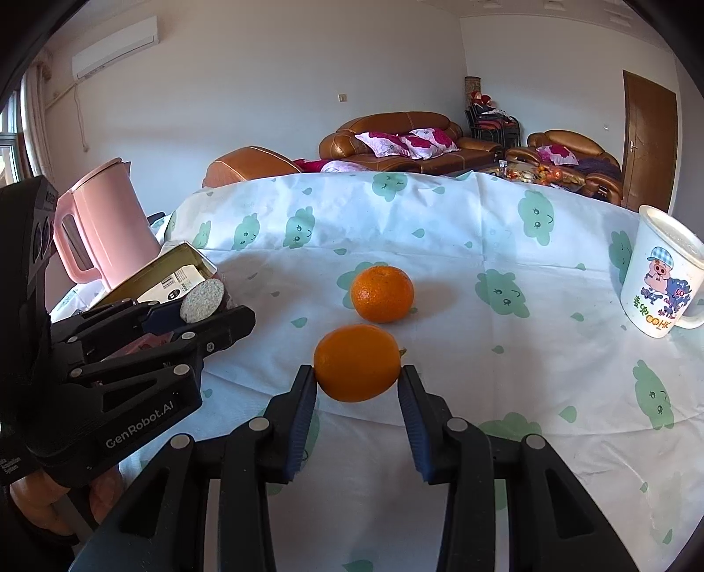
What distance is there between the spot at (522,388) and the spot at (287,79)?
Options: 2.79 m | 1.73 m
2.79 m
How far away does the spot at (252,82) sit from the point where this was shot?
Options: 1.64 m | 0.88 m
1.64 m
How far are the spot at (387,135) and the spot at (410,81) from each other?
Options: 0.67 m | 2.61 m | 5.16 m | 1.33 m
1.33 m
In terms of distance from the camera, does the spot at (387,135) exceed the spot at (522,388)?
Options: Yes | No
Yes
From this vantage point, how far off is the spot at (287,79)?
Options: 3.71 m | 0.42 m | 1.80 m | 0.87 m
1.80 m
dist the spot at (252,82) to the spot at (536,296)?
Options: 0.59 m | 5.57 m | 1.24 m | 2.63 m
2.63 m
